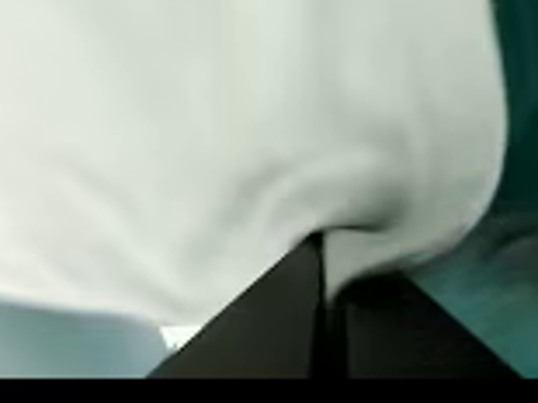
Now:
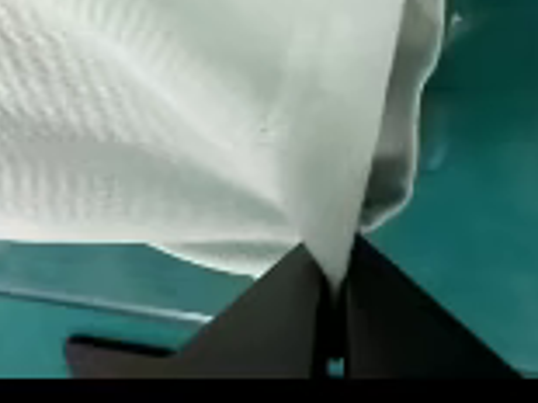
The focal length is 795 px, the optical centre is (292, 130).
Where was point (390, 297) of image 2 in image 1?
on the gripper
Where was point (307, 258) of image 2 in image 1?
on the gripper
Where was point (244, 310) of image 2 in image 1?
on the gripper
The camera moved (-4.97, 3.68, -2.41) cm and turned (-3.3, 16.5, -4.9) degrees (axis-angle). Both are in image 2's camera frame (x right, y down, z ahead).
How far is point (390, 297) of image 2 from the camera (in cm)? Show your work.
In image 1: it moves with the camera, so can't triangulate
Depth ≈ 15.2 cm
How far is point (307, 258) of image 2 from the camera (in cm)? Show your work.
In image 1: it moves with the camera, so can't triangulate
Depth ≈ 17.6 cm
